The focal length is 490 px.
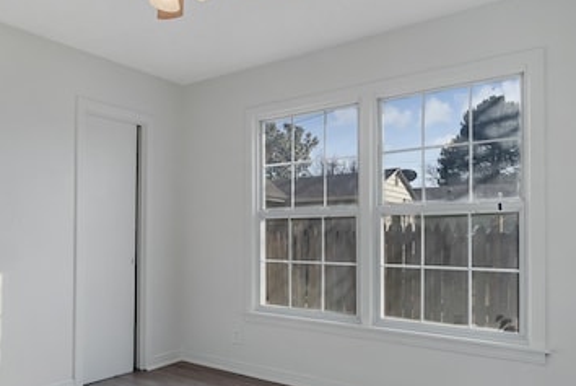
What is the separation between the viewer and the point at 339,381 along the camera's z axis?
3.69 m

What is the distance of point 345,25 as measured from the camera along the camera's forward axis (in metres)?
3.56

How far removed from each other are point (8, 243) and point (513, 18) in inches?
140

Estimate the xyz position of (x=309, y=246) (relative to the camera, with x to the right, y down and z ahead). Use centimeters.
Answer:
(16, 45, 405)

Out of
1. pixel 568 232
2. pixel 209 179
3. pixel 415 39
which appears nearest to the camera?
pixel 568 232

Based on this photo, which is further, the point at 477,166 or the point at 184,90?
the point at 184,90

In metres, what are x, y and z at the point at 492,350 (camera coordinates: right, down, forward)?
(1.24, 0.98, 3.14)

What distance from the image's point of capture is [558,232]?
3027mm

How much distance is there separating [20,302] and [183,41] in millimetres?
2230

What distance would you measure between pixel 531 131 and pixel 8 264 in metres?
3.45

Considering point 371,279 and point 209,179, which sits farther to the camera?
point 209,179

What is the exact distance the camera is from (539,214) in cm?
309

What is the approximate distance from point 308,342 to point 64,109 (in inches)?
103

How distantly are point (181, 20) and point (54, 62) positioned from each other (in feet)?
3.45

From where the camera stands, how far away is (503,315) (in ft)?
10.6

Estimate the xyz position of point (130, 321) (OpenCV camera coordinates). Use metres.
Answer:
(-1.42, 1.16, 4.23)

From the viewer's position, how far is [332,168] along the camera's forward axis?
13.1 ft

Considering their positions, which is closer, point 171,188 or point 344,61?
point 344,61

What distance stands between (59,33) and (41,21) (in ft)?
0.66

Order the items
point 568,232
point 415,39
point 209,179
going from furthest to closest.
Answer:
point 209,179, point 415,39, point 568,232

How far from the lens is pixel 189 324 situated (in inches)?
179

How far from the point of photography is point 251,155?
430 cm

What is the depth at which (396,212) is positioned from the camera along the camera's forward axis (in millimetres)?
3609
